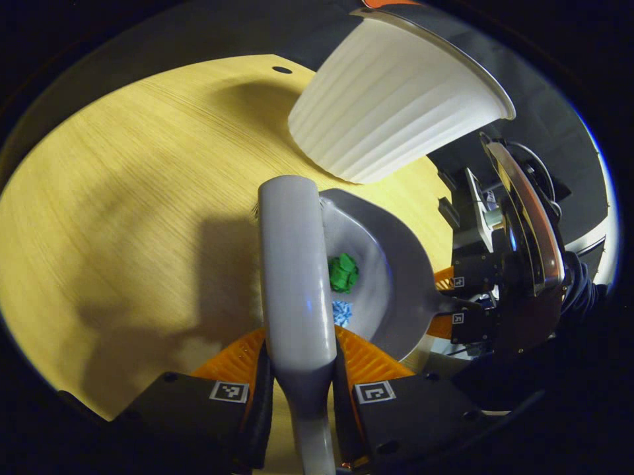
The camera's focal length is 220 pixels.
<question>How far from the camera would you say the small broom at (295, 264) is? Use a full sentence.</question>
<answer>The camera sees the small broom at (295, 264) at a depth of 9.4 cm.</answer>
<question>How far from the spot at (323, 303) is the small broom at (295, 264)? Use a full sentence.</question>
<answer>The distance from the small broom at (295, 264) to the spot at (323, 303) is 2.4 cm.</answer>
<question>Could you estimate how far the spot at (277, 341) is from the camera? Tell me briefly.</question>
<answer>The depth of the spot at (277, 341) is 8.4 cm.</answer>
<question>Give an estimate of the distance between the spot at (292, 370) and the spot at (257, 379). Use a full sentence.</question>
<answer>The spot at (257, 379) lies at a distance from the spot at (292, 370) of about 2.0 cm.</answer>
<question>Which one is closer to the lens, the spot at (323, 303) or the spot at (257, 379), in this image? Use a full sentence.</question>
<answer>Between the spot at (323, 303) and the spot at (257, 379), the one more in the foreground is the spot at (257, 379).</answer>
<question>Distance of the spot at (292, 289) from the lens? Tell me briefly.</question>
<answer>The spot at (292, 289) is at a depth of 9.0 cm.</answer>
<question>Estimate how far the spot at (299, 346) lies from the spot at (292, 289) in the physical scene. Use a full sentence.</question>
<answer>The vector from the spot at (292, 289) to the spot at (299, 346) has a length of 3.1 cm.</answer>
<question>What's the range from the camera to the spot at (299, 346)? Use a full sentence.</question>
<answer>The spot at (299, 346) lies at roughly 8.4 cm from the camera.</answer>
